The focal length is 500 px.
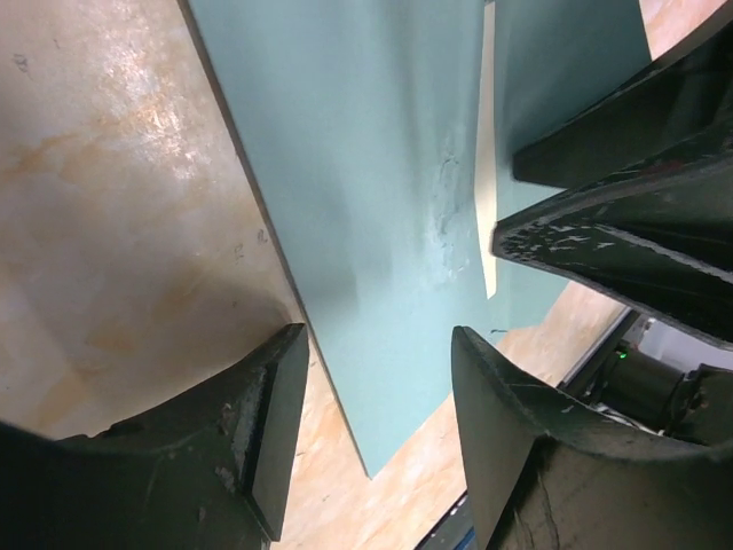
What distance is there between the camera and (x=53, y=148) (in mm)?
87

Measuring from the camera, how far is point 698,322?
0.144 meters

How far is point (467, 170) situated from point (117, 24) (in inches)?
4.89

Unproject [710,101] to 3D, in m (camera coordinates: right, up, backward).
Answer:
(0.110, 0.056, -0.155)

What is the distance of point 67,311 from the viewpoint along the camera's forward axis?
0.101m

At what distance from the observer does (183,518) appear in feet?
0.204

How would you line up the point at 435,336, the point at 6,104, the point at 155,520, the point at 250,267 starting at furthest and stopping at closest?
the point at 435,336, the point at 250,267, the point at 6,104, the point at 155,520

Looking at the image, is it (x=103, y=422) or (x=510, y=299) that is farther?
(x=510, y=299)

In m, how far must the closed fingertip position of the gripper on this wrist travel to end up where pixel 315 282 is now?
0.024

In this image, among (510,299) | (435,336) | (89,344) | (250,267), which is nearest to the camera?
(89,344)

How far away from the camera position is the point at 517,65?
0.174m

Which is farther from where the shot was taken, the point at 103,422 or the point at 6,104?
the point at 103,422

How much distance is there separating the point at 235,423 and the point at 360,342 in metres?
0.098

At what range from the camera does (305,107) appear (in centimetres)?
12.0

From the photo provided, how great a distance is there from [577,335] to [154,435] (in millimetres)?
377

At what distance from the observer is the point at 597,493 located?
50 mm

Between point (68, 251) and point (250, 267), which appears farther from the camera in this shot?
point (250, 267)

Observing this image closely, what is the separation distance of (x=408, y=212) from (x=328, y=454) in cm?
10.0

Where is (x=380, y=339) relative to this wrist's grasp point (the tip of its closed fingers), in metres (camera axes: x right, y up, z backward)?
(0.003, -0.005, -0.038)

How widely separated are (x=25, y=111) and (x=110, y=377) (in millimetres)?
60

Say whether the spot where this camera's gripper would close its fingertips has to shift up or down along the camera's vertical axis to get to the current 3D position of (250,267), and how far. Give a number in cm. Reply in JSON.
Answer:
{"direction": "up", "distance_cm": 2.1}

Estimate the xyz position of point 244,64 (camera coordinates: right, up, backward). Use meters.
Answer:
(-0.026, 0.044, -0.104)

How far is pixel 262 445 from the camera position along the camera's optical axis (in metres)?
0.096

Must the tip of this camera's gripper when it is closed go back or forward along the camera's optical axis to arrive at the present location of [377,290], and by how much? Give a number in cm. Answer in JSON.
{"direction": "forward", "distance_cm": 2.3}

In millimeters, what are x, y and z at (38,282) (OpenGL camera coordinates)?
(-63, -1, -95)

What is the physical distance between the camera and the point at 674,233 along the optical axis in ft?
0.450

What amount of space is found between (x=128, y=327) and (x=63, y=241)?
0.084 feet
